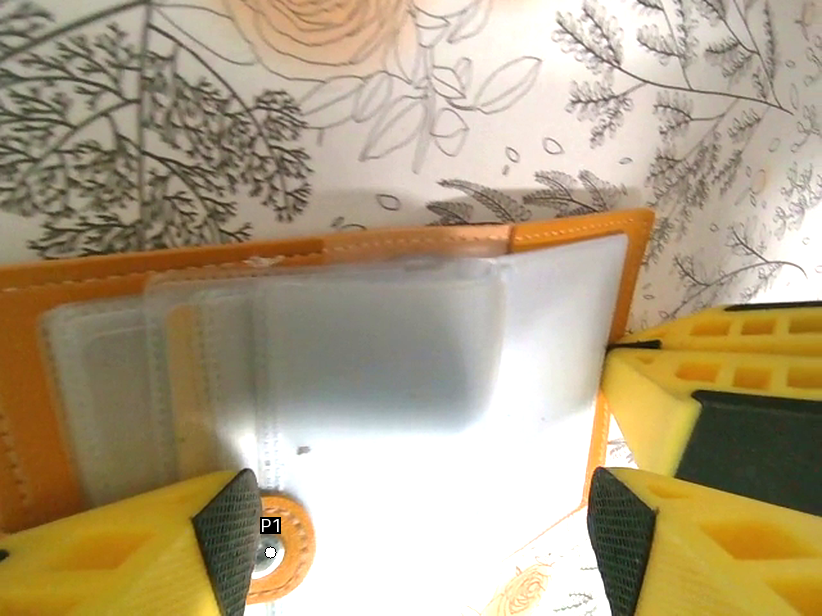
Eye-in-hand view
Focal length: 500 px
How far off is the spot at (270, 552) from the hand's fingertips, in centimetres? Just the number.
3.3
